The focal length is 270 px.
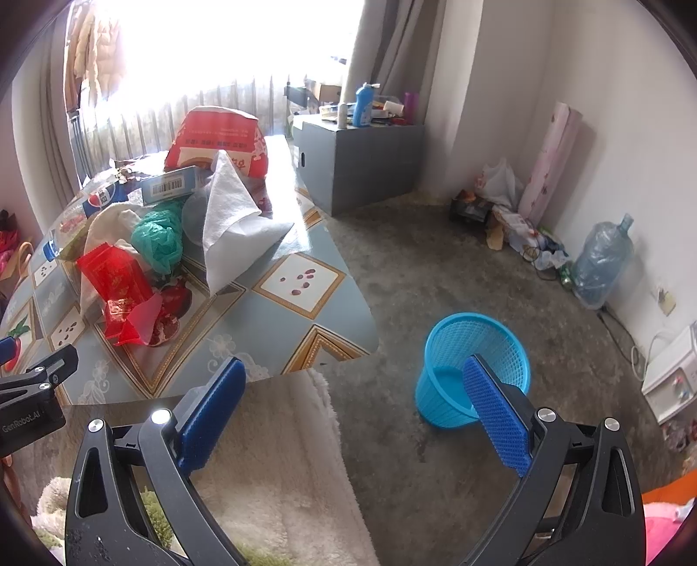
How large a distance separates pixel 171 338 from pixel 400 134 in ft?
3.992

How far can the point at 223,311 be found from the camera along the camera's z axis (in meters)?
0.215

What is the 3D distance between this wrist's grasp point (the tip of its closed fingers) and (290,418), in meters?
0.151

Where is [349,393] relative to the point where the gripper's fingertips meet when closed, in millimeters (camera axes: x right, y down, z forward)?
(-17, 228, 507)

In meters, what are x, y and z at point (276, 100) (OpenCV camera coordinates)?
(-0.669, -1.576, 1.792)

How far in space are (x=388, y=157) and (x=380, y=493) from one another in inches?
49.27

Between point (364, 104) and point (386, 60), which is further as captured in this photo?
point (386, 60)

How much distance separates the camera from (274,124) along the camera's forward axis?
195.0 centimetres

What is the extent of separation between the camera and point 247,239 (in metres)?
0.229

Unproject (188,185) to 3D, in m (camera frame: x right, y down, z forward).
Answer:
(-0.180, -0.110, 0.235)

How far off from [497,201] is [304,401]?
138.7cm

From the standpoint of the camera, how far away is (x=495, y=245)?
1130mm

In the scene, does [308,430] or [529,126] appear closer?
[308,430]

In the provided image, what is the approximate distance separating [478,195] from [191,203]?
133.9 centimetres

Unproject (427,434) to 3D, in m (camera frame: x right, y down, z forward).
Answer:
(0.174, 0.359, 0.571)

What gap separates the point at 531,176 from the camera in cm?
114.0

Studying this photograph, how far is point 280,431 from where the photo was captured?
21.7 centimetres

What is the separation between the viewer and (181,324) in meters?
0.199

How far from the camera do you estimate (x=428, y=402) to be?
1.751 ft

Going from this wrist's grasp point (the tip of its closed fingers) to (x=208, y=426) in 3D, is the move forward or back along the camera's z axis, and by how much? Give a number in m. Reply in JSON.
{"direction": "back", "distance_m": 0.057}

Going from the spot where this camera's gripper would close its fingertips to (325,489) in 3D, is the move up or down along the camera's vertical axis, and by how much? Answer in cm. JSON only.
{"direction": "down", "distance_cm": 14.1}

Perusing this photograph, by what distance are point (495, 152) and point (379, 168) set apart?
69.4 cm

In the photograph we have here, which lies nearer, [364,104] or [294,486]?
[294,486]

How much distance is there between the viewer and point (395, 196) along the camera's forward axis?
53.23 inches

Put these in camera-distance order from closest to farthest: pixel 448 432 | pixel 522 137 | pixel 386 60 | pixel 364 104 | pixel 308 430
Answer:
pixel 308 430
pixel 448 432
pixel 364 104
pixel 386 60
pixel 522 137

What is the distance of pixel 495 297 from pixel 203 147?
38.98 inches

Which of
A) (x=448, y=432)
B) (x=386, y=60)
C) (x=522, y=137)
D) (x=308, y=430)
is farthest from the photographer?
(x=522, y=137)
